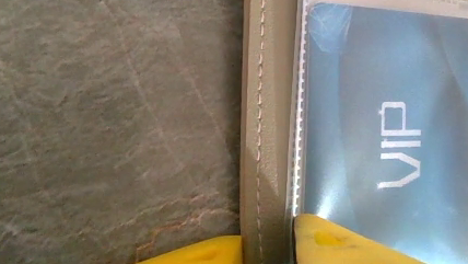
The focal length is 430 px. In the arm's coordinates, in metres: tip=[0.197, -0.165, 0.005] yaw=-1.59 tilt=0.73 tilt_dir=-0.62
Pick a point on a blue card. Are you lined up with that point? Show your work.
Blue card: at (401, 93)
Going straight down, the gripper lands at: (270, 242)
Error right in the image ≈ 0.033 m
Error up in the image ≈ 0.034 m
Image right, in the arm's axes = (cos(yaw), sin(yaw)) = (cos(-1.59), sin(-1.59)) = (-0.019, -1.000)
Image up, in the arm's axes = (-sin(yaw), cos(yaw)) = (1.000, -0.019)
Move = error right · image right + error up · image up = 0.033 · (-0.019, -1.000) + 0.034 · (1.000, -0.019) = (0.033, -0.034) m
Goal = tip + move = (0.197, -0.165) + (0.033, -0.034) = (0.230, -0.199) m
Distance to move = √(0.033² + (-0.034)²) = 0.047 m
Lined up (within 0.02 m)? 0.047 ≥ 0.02, so no
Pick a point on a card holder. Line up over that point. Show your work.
Card holder: at (261, 104)
Going straight down, the gripper lands at: (270, 242)
Error right in the image ≈ -0.003 m
Error up in the image ≈ 0.030 m
Image right, in the arm's axes = (cos(yaw), sin(yaw)) = (cos(-1.59), sin(-1.59)) = (-0.019, -1.000)
Image up, in the arm's axes = (-sin(yaw), cos(yaw)) = (1.000, -0.019)
Move = error right · image right + error up · image up = -0.003 · (-0.019, -1.000) + 0.030 · (1.000, -0.019) = (0.030, 0.002) m
Goal = tip + move = (0.197, -0.165) + (0.030, 0.002) = (0.227, -0.163) m
Distance to move = √(0.030² + 0.002²) = 0.030 m
Lined up before the move (within 0.02 m)? 0.030 ≥ 0.02, so no
